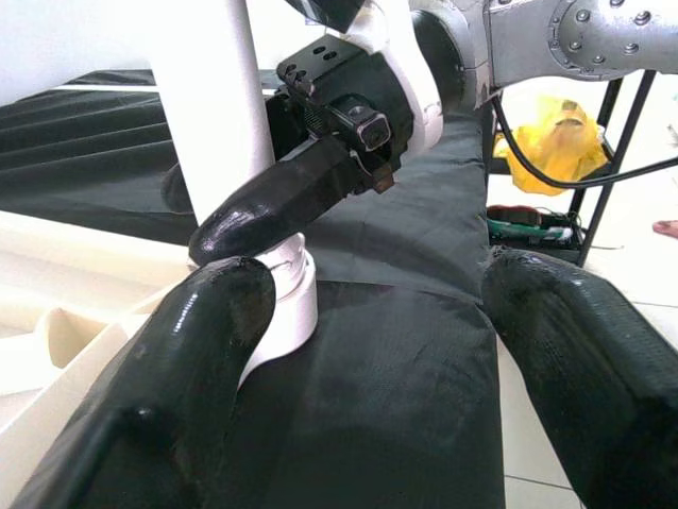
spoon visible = no
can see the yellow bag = yes
